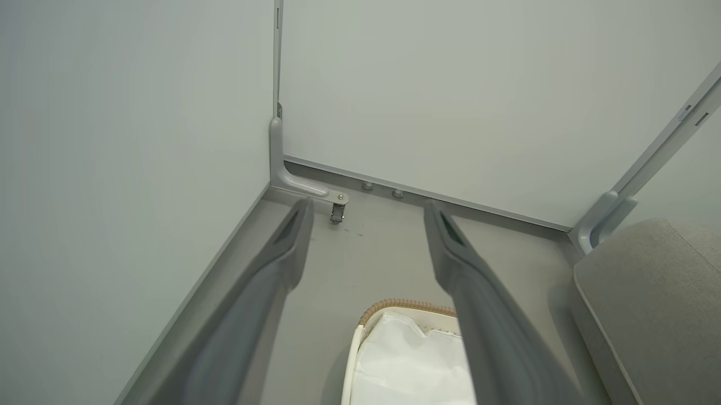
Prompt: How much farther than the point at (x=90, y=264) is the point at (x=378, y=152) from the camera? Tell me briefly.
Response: 52.2 cm behind.

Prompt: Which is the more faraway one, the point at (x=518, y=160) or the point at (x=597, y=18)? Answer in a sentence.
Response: It would be the point at (x=518, y=160).

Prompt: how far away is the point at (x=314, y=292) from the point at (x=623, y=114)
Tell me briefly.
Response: About 84.1 cm.

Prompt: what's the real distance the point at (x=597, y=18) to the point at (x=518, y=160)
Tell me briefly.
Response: Roughly 34.3 cm in a straight line.

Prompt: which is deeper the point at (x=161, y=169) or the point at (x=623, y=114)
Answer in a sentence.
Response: The point at (x=623, y=114) is the more distant one.

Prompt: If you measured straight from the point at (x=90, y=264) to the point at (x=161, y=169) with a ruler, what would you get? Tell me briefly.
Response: 12.0 cm

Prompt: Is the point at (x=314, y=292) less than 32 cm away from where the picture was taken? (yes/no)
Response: no

